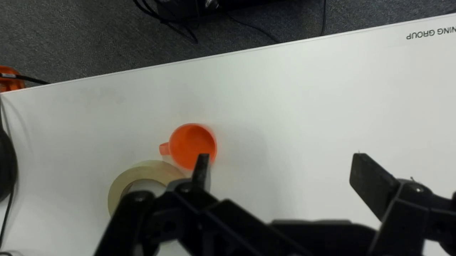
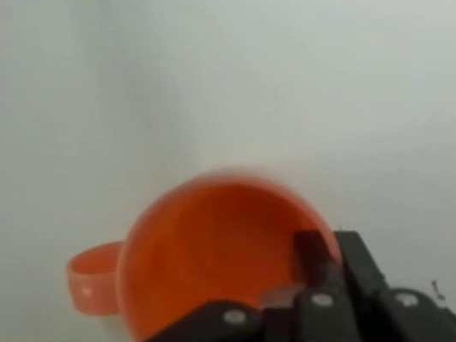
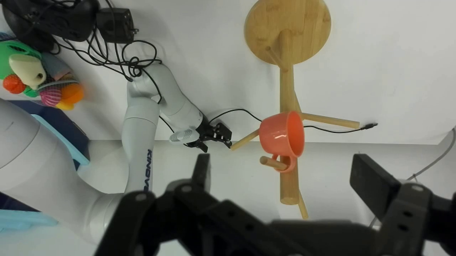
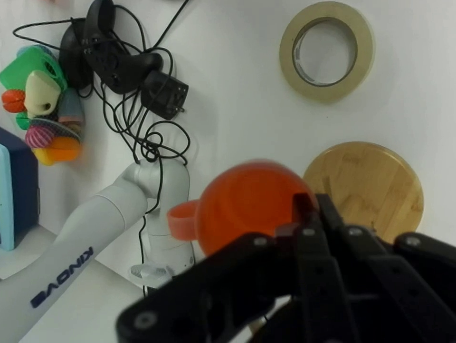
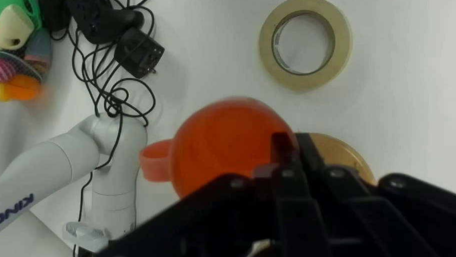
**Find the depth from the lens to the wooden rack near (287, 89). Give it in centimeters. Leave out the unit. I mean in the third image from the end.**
40.2

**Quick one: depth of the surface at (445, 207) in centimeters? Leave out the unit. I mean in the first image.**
11.1

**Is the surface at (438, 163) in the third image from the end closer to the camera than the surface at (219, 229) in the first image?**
no

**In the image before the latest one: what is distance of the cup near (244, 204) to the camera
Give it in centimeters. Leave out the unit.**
17.5

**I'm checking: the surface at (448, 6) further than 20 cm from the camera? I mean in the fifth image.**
yes

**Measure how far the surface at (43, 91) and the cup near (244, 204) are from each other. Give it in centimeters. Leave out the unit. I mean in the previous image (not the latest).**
56.6

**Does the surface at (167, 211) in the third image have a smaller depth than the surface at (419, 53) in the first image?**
yes

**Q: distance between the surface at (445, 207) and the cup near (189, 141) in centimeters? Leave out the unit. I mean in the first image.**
26.6

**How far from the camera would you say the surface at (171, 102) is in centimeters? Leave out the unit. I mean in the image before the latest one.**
52.9

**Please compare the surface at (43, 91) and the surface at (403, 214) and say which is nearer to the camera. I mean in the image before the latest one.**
surface at (403, 214)

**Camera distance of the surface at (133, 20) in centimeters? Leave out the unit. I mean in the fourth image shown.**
57.2

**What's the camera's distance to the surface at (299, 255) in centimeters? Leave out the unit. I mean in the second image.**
15.7

